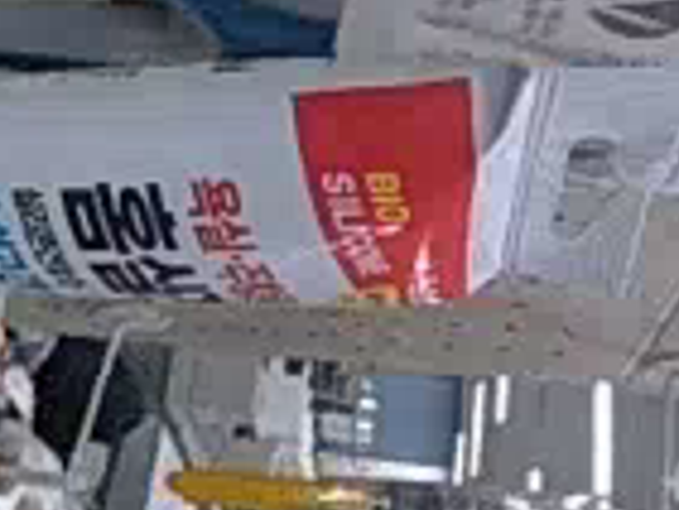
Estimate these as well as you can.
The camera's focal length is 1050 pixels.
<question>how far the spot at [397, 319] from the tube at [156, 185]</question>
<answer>42.4cm</answer>
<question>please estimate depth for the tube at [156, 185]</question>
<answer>9.4cm</answer>
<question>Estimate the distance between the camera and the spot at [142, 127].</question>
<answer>9.4cm</answer>
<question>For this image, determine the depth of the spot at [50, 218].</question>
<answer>10.0cm</answer>
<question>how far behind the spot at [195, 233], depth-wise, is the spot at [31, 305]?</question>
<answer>45.4cm</answer>
